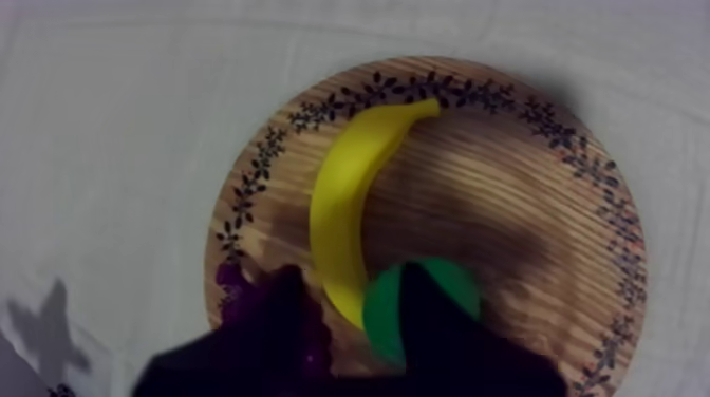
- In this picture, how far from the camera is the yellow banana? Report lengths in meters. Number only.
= 0.237
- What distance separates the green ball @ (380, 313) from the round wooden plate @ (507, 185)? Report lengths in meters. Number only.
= 0.109
